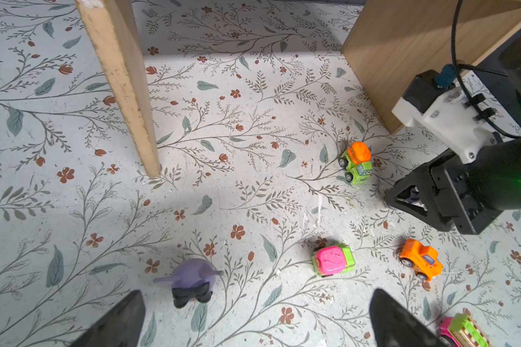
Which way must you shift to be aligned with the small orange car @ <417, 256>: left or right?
Should be right.
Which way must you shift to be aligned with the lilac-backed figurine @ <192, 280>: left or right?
Should be left.
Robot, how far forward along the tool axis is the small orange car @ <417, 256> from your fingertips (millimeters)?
Around 142 mm forward.
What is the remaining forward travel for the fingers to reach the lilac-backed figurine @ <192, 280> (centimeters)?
Estimated 7.0 cm.
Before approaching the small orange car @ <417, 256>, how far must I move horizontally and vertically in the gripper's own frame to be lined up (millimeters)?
In the gripper frame, pointing the fingers straight at the small orange car @ <417, 256> calls for a shift of 198 mm right and 122 mm down.
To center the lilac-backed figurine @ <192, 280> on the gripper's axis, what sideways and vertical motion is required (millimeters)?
The gripper should go 52 mm left and 71 mm down.
